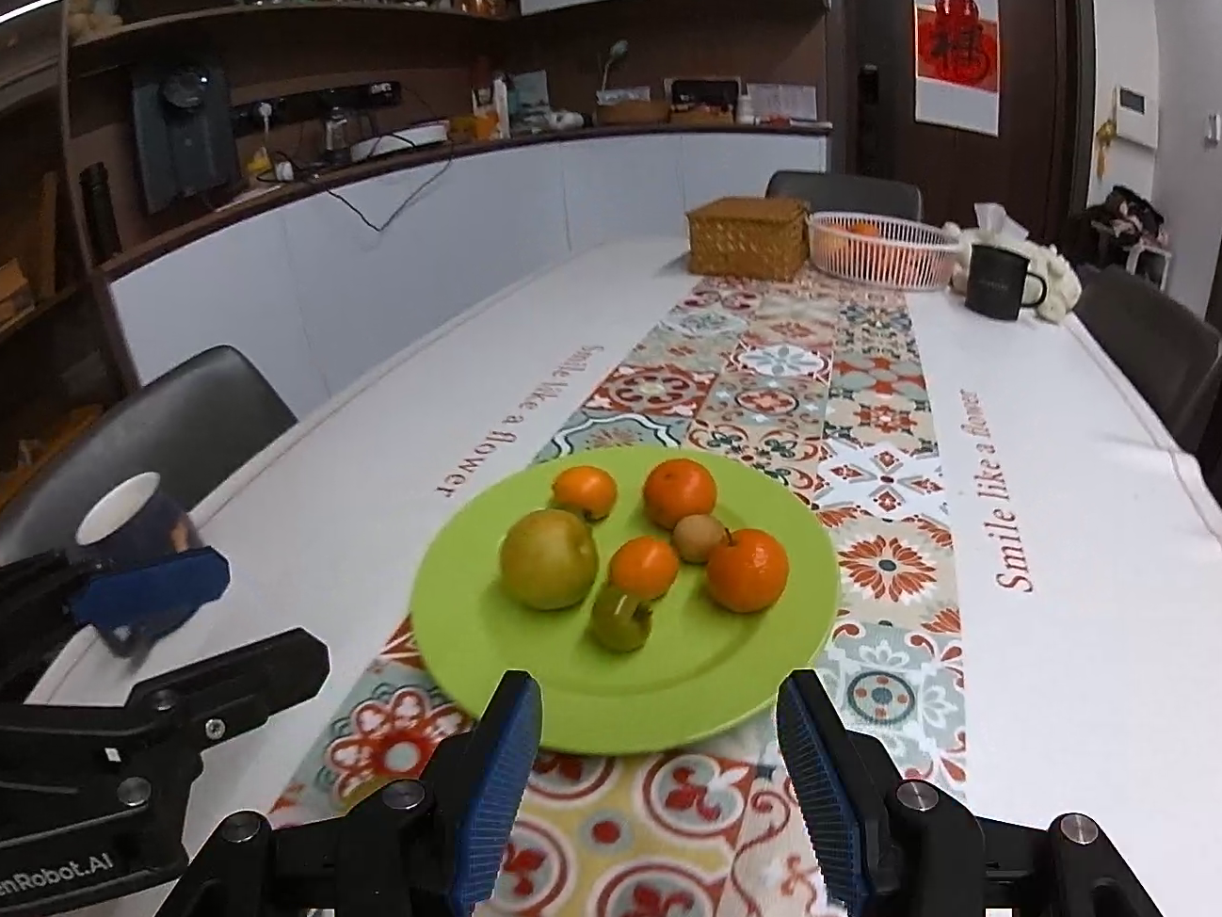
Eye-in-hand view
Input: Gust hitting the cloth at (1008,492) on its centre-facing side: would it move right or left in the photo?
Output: right
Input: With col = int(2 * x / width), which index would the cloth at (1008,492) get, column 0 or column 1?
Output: column 1
